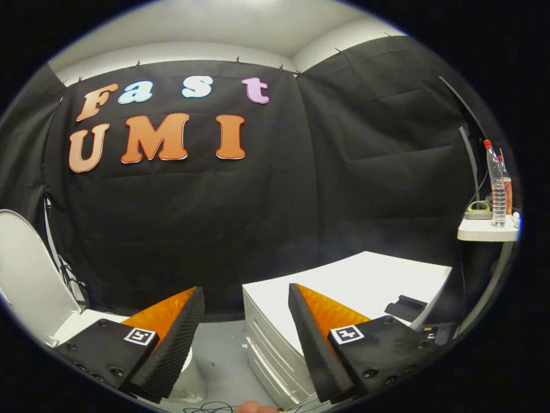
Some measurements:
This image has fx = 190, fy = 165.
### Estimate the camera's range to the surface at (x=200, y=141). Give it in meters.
0.994 m

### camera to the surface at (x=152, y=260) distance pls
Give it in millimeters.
944 mm

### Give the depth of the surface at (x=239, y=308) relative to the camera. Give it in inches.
47.0 in

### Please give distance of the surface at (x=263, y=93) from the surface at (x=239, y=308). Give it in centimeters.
184.3 cm

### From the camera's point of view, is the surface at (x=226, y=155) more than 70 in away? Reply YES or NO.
NO

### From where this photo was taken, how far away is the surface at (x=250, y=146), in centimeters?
112.5 cm

